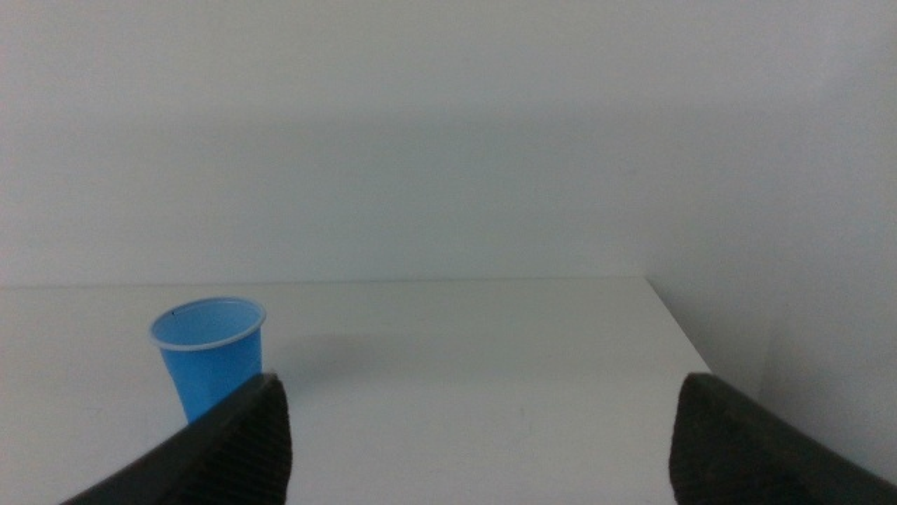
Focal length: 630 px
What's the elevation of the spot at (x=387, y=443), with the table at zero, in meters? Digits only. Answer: 0.000
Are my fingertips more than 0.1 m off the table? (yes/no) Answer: yes
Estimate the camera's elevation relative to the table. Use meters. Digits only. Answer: 0.271
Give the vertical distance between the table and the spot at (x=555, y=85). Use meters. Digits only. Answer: 0.198
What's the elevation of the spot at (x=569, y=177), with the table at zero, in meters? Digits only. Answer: 0.111
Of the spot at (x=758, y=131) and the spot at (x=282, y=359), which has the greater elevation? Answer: spot at (x=758, y=131)
